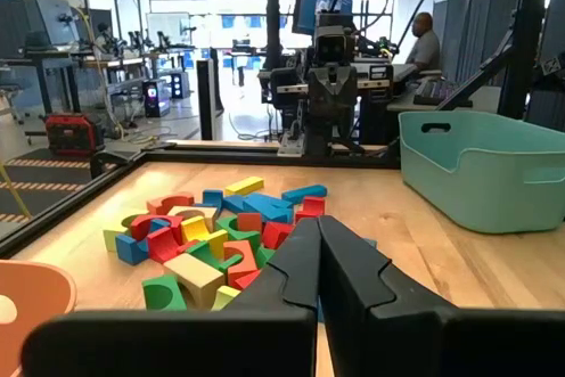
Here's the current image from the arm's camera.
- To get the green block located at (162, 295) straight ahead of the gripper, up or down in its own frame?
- Down.
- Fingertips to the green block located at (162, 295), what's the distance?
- 27.8 centimeters.
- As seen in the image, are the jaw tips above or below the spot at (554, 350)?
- Above.
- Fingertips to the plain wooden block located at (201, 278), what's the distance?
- 26.9 centimeters.
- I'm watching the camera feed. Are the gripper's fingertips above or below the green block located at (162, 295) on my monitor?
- Above.
